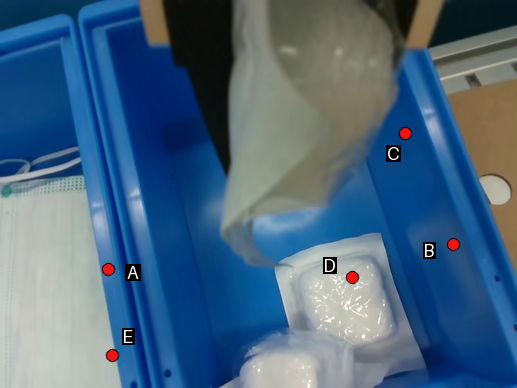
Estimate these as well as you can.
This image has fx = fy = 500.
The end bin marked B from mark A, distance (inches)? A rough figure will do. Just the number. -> 6
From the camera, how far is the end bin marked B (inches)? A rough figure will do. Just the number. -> 9
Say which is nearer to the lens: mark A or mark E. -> mark A
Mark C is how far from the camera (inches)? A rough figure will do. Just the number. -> 10
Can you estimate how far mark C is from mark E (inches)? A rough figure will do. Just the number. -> 8
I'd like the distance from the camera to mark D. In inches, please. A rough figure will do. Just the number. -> 11
